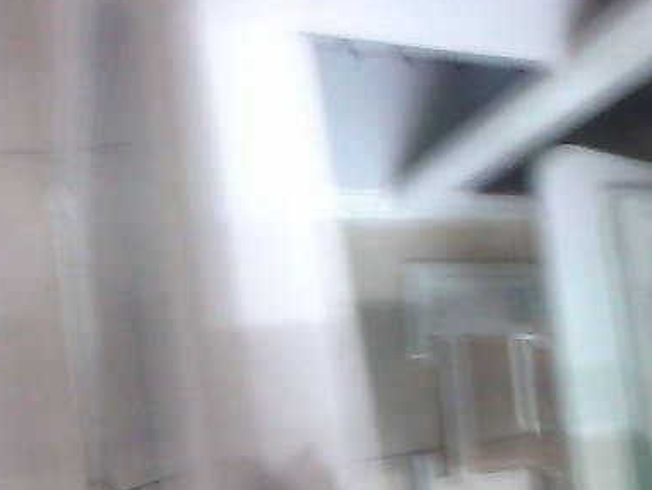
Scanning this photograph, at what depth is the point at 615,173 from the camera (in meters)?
0.773

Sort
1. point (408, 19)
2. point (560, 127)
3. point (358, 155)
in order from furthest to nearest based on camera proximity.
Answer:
point (358, 155)
point (560, 127)
point (408, 19)

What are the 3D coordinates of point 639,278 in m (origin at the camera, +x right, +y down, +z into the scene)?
(0.311, 0.034, 0.749)

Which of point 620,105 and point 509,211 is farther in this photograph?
point 509,211

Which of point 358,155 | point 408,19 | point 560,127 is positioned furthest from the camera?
point 358,155

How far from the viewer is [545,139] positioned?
0.815 metres

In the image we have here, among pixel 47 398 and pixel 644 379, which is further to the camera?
pixel 47 398

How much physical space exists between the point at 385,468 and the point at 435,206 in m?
0.362

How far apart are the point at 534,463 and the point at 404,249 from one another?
359 mm

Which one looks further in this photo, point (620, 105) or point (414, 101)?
point (414, 101)

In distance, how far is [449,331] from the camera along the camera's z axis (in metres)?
1.113

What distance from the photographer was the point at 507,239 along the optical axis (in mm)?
1188

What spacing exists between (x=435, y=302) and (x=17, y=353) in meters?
0.540

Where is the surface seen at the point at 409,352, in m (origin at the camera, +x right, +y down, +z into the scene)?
(0.119, 0.152, 1.098)

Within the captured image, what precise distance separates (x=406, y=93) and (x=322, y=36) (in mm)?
503

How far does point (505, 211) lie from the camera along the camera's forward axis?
1.136 meters

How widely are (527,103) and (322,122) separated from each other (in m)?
0.371

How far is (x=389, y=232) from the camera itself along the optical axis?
1.137 meters

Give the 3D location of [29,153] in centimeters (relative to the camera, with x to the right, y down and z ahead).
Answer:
(-36.2, -11.4, 100.3)

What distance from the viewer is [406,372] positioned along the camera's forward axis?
1.094 m

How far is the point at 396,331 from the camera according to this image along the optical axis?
3.620ft

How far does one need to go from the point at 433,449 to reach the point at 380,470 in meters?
0.081

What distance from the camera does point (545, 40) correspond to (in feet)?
2.150
